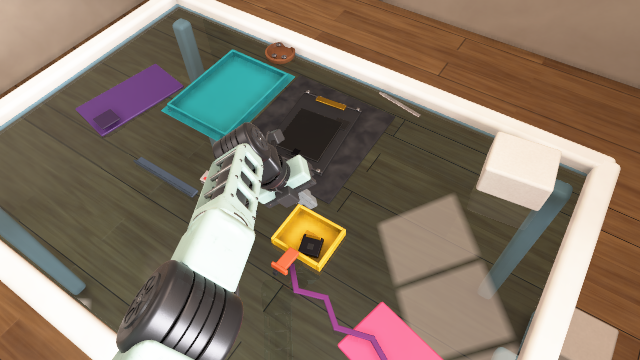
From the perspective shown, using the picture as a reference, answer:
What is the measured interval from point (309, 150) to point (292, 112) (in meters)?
0.150

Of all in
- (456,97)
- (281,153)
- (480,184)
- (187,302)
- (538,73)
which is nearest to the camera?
(187,302)

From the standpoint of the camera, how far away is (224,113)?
123.8 centimetres

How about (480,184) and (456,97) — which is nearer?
(480,184)

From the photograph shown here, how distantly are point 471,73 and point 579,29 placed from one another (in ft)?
1.848

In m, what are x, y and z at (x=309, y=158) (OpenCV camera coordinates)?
(-0.026, -0.054, 1.116)

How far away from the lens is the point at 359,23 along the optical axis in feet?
8.893

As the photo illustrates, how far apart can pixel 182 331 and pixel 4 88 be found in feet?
8.512

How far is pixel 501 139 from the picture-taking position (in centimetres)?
105.0

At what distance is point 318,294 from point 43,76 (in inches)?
41.19

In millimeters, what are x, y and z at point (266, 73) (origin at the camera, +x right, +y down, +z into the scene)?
(-161, -320, 1334)

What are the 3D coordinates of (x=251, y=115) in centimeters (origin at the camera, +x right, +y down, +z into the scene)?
(-19.0, -17.9, 123.1)

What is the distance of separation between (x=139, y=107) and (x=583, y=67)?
230.1 centimetres

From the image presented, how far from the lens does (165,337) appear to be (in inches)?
16.73

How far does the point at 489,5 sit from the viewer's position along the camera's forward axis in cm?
246.5

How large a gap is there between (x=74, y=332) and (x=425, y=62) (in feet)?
7.114

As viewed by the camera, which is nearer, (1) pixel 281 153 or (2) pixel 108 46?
(1) pixel 281 153

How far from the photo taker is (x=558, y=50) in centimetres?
242.4

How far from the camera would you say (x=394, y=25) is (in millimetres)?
2692

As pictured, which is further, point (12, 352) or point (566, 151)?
point (12, 352)

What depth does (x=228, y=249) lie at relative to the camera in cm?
51.3

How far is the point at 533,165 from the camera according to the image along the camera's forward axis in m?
1.003

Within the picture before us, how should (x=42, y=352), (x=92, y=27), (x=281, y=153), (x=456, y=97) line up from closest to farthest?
(x=281, y=153), (x=456, y=97), (x=42, y=352), (x=92, y=27)
